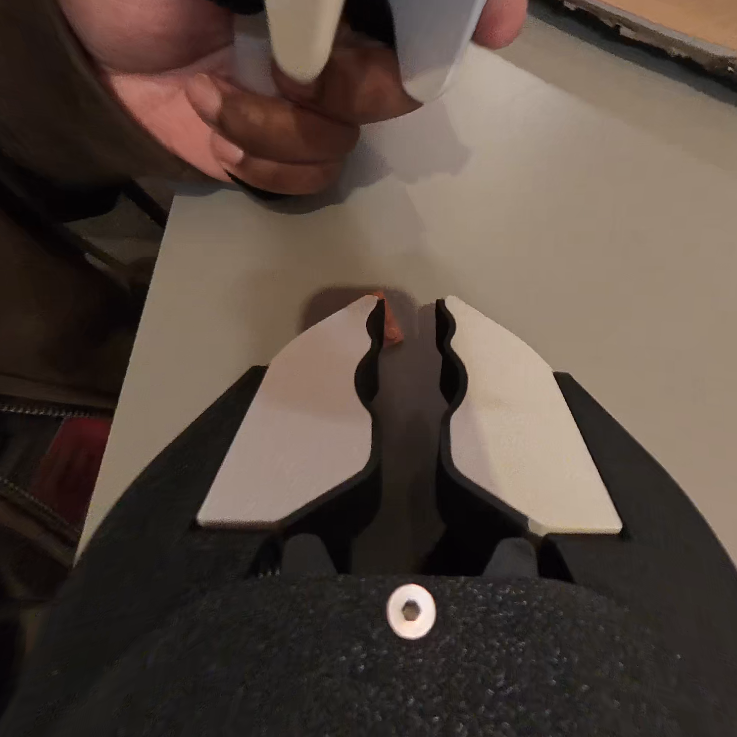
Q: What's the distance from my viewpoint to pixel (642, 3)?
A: 18.2 centimeters
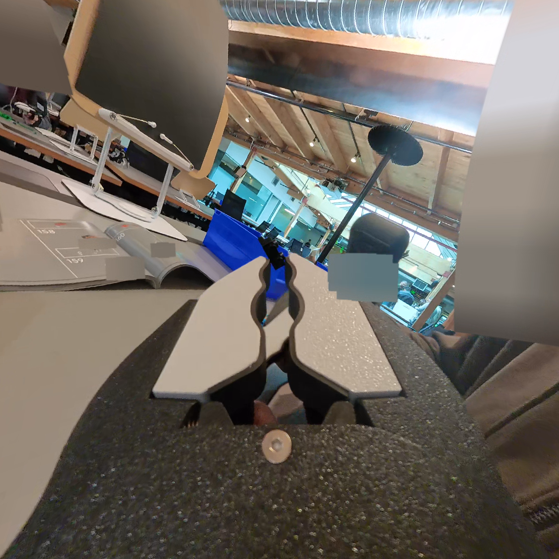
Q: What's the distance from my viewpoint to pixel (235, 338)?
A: 7.8 centimeters
